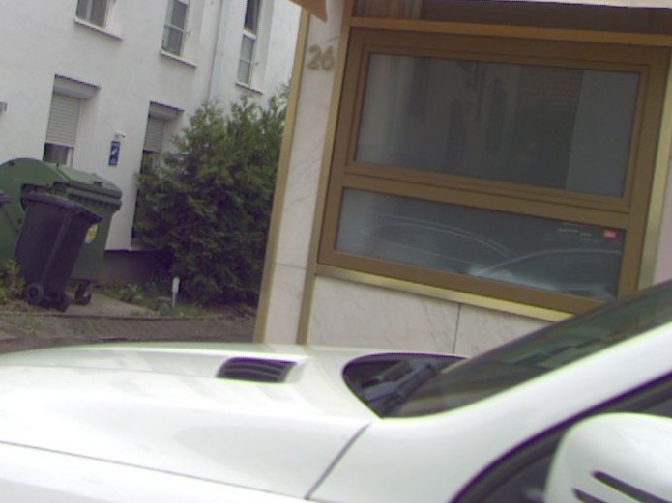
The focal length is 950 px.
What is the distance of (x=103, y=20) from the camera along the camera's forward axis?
39.7 feet

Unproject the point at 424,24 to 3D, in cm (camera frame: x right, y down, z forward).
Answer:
(46, -117, 518)

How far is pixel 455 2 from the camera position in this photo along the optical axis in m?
4.31

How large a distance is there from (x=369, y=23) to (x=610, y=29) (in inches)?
57.5

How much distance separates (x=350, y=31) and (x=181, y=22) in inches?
374

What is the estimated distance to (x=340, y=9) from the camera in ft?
17.6

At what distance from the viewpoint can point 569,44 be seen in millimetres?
4953

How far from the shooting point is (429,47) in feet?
16.9

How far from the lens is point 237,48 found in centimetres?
1510

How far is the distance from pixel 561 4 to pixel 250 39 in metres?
12.5

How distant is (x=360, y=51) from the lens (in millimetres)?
5283

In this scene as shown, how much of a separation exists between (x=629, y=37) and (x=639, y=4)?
1.68 meters

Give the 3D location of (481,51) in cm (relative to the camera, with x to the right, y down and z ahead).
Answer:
(72, -100, 508)

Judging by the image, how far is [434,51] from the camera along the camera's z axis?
5156mm

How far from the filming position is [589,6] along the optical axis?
13.6ft

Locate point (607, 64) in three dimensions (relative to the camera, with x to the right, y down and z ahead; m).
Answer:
(1.27, -0.88, 4.85)
